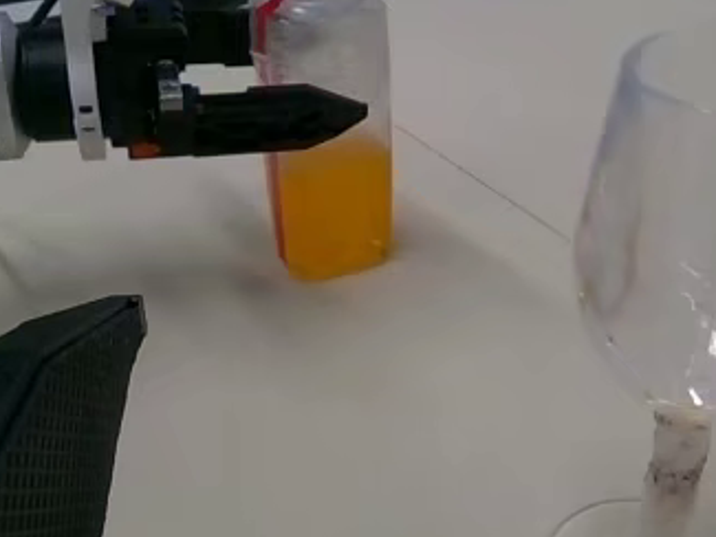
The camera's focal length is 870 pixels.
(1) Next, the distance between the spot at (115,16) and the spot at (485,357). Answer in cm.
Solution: 20.4 centimetres.
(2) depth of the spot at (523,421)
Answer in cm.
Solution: 33.4 centimetres.
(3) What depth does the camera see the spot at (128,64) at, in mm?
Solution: 343 millimetres.
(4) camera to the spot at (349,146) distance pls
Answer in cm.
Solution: 37.4 centimetres.
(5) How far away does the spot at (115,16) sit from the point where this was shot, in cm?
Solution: 34.1 centimetres.
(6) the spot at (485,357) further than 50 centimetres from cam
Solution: No.
